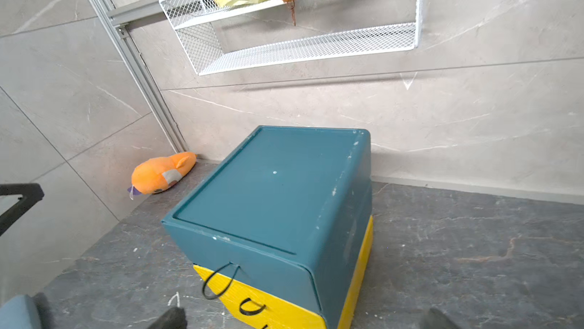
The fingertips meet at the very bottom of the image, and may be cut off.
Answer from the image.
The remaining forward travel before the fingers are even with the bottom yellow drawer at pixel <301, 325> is 0.116 metres.
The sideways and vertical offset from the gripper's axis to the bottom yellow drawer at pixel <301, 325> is 0.008 metres left and 0.175 metres down.
